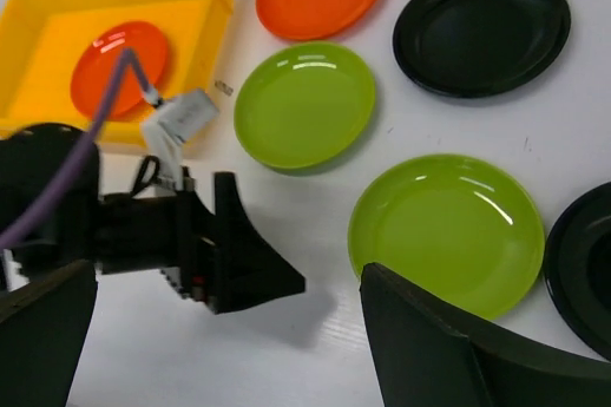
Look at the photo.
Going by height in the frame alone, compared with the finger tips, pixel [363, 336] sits lower.
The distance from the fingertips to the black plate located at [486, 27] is 42.6 centimetres.
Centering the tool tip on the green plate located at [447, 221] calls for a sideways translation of 18.0 centimetres to the right.
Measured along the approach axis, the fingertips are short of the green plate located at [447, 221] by 17.0 centimetres.
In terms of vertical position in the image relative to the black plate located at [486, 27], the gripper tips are further down.
